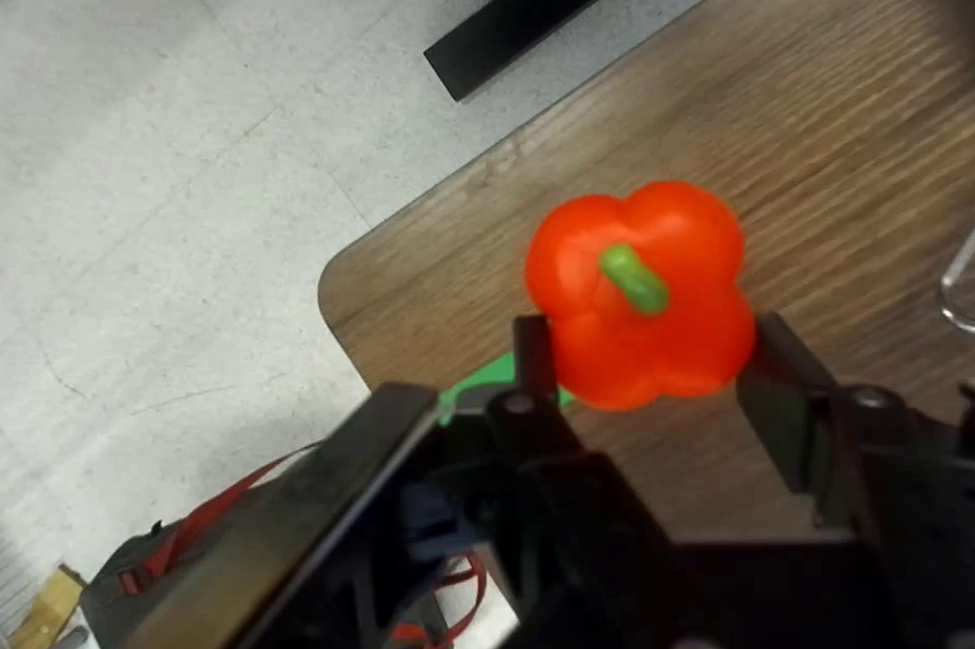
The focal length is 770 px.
Width across the orange pepper at pixel [655, 329], please. Tell me briefly.
The true width of the orange pepper at pixel [655, 329] is 1.6 inches.
Tell me how far into the scene the orange pepper at pixel [655, 329] sits, measured from the camera. Tell me briefly.
The camera is separated from the orange pepper at pixel [655, 329] by 5.9 inches.
